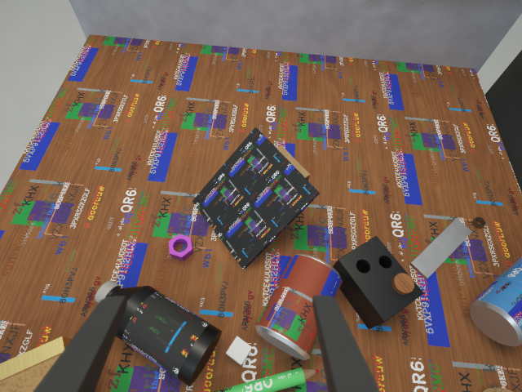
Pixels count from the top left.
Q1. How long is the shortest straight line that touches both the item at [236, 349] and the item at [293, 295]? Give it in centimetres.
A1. 1.7

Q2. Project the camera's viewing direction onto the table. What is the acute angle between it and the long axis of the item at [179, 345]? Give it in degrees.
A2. 65

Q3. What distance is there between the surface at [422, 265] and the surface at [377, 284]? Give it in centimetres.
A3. 11.8

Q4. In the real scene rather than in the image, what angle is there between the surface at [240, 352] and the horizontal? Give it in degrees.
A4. 0

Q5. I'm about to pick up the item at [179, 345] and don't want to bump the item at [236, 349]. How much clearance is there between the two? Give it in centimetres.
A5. 1.7

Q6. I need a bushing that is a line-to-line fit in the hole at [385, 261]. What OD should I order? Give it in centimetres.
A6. 1.8

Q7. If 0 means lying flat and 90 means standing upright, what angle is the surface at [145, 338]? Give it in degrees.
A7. 31

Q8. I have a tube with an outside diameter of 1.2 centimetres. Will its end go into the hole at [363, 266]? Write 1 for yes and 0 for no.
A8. 1

